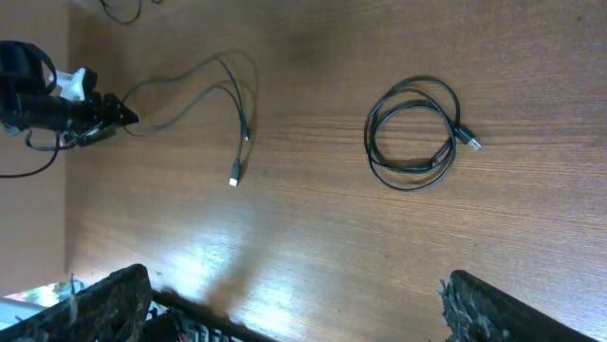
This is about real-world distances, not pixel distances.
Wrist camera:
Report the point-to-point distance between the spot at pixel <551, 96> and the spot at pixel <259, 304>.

47.6 cm

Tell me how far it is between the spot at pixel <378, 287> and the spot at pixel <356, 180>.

14.0 cm

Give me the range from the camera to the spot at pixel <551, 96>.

30.2 cm

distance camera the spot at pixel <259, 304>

50.4 cm

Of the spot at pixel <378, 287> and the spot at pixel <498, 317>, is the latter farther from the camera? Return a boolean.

False

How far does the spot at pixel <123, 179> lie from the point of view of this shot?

72.5 cm

